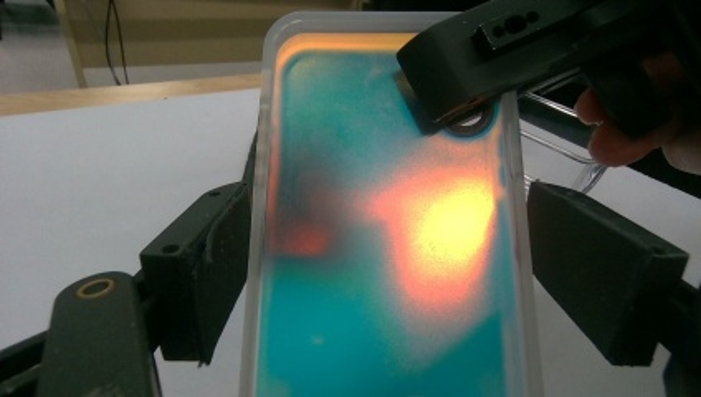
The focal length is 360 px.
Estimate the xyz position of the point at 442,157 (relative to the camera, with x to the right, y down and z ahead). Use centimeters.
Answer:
(2.4, -1.0, 9.0)

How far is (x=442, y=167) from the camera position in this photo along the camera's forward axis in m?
0.090

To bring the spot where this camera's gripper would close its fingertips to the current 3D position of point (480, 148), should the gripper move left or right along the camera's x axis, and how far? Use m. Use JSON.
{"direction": "right", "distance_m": 0.022}

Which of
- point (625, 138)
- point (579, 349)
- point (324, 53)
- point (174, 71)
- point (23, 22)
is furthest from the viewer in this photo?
point (23, 22)

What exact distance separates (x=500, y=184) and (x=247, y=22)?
156.2 cm

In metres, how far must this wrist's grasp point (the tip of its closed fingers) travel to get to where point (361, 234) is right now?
0.028

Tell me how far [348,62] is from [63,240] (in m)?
0.207

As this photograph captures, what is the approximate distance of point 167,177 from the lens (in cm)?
26.6

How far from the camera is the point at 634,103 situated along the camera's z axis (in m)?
0.121

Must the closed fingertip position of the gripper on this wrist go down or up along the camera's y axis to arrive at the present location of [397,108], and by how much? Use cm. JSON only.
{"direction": "up", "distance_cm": 3.0}

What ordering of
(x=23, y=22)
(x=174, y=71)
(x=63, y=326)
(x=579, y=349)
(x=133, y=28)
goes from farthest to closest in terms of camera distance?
(x=23, y=22) > (x=174, y=71) > (x=133, y=28) > (x=579, y=349) > (x=63, y=326)

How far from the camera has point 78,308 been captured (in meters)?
0.059

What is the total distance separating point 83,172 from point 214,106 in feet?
0.489

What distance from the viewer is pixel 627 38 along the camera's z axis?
0.108 meters

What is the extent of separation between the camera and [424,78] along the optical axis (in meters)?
0.082

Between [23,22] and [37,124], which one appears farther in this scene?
[23,22]

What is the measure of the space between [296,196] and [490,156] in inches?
1.93

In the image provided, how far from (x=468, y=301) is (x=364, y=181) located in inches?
1.45

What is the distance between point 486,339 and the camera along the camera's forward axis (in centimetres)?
7.5

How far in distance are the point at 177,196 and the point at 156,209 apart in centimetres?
1.8

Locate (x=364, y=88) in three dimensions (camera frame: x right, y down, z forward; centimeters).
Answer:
(0.4, -2.9, 9.5)

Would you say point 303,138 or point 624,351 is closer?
point 624,351

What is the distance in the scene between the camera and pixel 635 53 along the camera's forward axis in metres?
0.120

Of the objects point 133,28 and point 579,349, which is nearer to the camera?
point 579,349

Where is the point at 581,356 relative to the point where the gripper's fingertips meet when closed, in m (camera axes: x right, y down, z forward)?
(0.116, 0.080, 0.081)

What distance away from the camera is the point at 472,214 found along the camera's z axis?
85mm

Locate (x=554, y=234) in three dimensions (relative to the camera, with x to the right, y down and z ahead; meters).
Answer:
(0.049, 0.009, 0.084)
